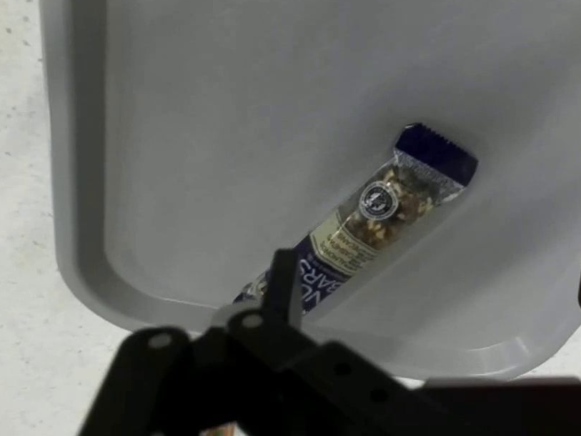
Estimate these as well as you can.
Measured in 3D, the distance from the nut bar near (374, 218) to the point at (541, 156) is 90 mm.
The camera is separated from the nut bar near (374, 218) by 258 mm.
Seen from the camera, the point at (291, 159) lies at a depth of 263 mm.
In this image, the depth of the point at (225, 106) is roughly 247 mm.
